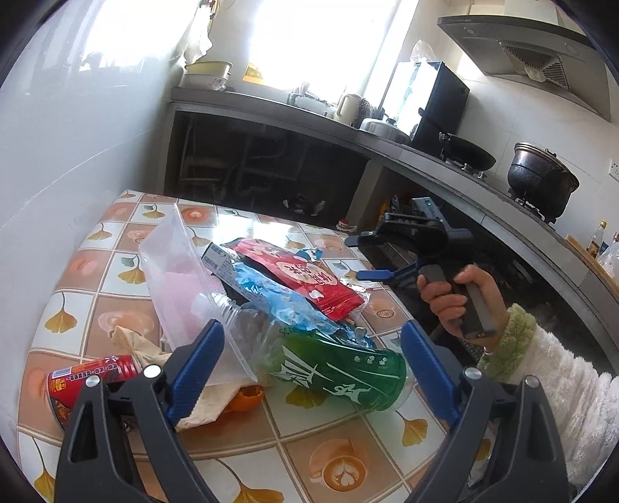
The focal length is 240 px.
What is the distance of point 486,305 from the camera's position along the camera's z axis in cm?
21.3

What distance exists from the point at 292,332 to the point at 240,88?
170.4cm

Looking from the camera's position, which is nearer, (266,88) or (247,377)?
(247,377)

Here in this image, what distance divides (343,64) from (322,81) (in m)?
0.247

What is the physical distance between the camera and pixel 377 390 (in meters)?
0.202

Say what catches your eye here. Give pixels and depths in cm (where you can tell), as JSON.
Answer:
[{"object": "red snack bag", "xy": [306, 279], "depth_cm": 30.4}, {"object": "white tiled wall", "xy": [77, 155]}, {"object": "blue wrapper", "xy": [279, 298], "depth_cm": 22.5}, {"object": "green plastic bottle", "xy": [341, 372], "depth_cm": 20.4}, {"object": "dark kitchen counter", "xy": [406, 151], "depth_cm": 84.8}, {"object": "clear plastic box", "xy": [182, 279]}]

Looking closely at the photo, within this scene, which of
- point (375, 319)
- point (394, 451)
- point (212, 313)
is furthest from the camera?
point (375, 319)

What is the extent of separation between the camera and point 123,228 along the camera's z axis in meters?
0.353

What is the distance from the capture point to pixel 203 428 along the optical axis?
16.5 cm

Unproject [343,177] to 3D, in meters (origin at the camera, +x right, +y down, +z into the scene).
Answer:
(0.225, -0.541, 1.462)

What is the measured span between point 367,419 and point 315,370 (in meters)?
0.105

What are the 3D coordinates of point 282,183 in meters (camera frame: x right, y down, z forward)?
(-0.176, -0.516, 1.536)

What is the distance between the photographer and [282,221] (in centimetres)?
58.6

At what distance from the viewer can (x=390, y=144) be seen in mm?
935

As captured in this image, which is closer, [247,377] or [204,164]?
[247,377]

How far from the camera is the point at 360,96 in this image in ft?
4.960

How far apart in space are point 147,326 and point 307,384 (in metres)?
0.200

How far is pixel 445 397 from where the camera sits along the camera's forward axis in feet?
0.222
